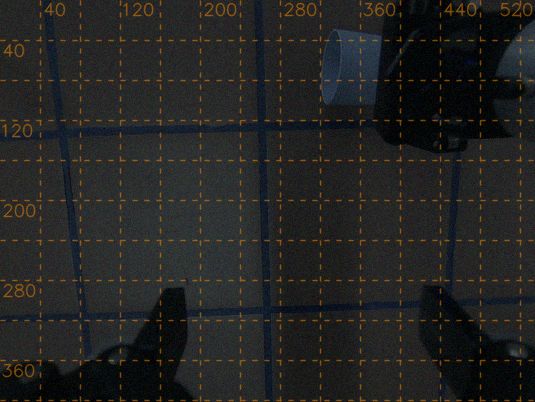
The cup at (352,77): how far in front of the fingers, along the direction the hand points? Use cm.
24.8 cm
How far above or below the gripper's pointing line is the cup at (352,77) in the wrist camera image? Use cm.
up by 10.9 cm
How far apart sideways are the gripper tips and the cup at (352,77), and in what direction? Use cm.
right by 5.8 cm
